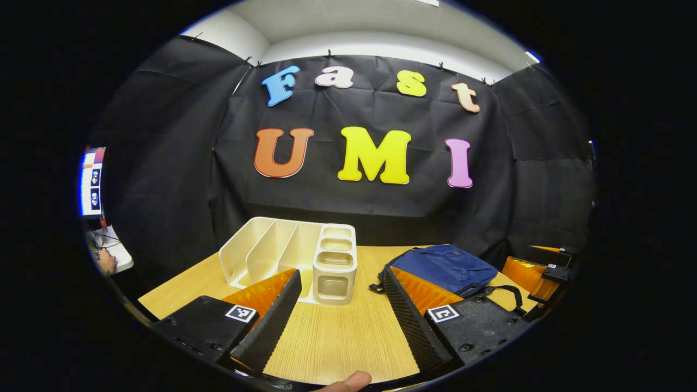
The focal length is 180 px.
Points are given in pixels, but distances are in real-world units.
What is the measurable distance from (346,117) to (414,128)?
363mm

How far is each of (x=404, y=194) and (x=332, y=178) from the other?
360mm

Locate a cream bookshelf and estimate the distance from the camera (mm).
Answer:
(297, 258), 529 mm

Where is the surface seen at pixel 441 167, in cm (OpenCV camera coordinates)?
(48.5, -18.5, 77.8)

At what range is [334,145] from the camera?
0.810 metres

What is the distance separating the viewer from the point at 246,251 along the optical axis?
1.562 feet

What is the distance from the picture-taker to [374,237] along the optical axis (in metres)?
0.843

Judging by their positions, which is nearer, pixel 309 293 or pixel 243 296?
pixel 243 296

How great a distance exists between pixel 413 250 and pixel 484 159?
0.696 m

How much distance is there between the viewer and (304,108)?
791mm

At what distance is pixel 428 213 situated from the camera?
803 millimetres

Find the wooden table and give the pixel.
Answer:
(337, 338)

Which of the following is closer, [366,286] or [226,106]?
[366,286]

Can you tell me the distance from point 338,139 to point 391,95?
1.499 feet

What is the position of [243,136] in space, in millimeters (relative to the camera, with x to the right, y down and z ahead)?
(-553, -384, 761)

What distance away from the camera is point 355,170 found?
813 mm

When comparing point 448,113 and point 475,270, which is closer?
point 475,270

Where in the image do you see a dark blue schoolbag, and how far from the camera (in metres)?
(446, 269), 0.417 metres

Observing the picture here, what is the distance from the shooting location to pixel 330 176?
31.94 inches

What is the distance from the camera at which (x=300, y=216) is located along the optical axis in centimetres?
80.9
